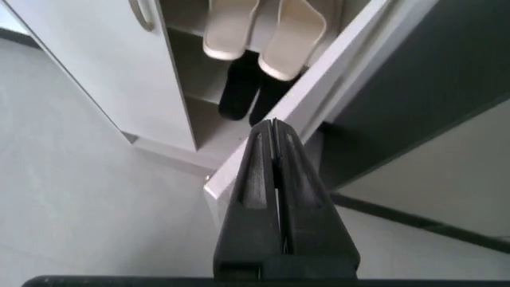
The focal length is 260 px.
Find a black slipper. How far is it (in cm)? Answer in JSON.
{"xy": [245, 72], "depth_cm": 72.0}
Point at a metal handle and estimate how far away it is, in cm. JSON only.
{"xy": [147, 25], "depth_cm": 40.1}
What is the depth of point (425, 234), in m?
1.047
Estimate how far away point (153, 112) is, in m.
0.696
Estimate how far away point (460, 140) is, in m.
0.465
